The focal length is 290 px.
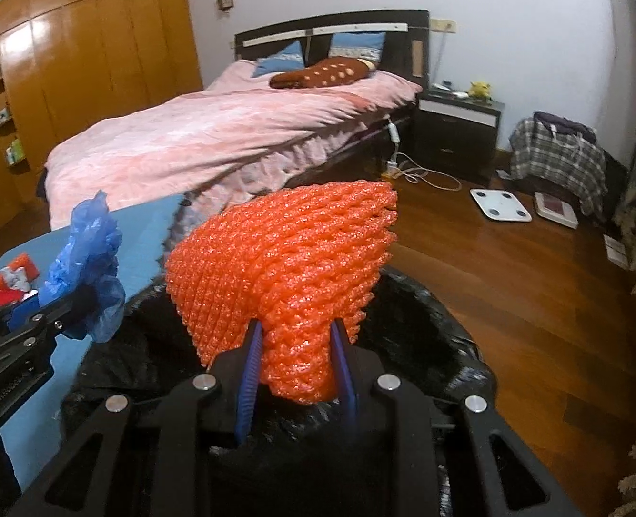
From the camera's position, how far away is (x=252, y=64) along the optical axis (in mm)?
2076

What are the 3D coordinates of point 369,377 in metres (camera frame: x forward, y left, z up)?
(0.082, -0.016, -0.036)

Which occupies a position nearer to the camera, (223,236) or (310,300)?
(310,300)

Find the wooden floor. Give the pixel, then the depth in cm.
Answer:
(533, 302), 82.6 cm

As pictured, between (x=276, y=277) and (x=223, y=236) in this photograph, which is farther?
(x=223, y=236)

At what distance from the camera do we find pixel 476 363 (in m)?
0.178

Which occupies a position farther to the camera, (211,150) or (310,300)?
(211,150)

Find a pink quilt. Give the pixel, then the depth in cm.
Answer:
(224,135), 82.4 cm

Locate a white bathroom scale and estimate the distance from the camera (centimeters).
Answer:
(500,204), 128.9 centimeters

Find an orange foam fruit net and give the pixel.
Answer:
(290, 278)

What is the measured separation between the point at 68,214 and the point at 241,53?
2605mm

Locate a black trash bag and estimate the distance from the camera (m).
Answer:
(429, 326), 0.228 m

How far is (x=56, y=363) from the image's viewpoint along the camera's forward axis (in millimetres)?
217

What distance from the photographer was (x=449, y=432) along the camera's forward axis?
0.207ft

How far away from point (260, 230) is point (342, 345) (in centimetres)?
6.1

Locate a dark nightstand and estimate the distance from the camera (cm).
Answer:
(457, 130), 137.3 cm

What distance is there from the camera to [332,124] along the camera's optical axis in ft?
3.571

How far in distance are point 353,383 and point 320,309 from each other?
3.7cm

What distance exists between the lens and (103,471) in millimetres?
36

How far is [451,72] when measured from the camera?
4.765 ft

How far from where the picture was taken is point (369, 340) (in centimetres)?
29.1

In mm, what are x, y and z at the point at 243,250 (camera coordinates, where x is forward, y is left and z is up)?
(123, 32, 3)

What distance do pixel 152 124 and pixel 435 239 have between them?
1394mm
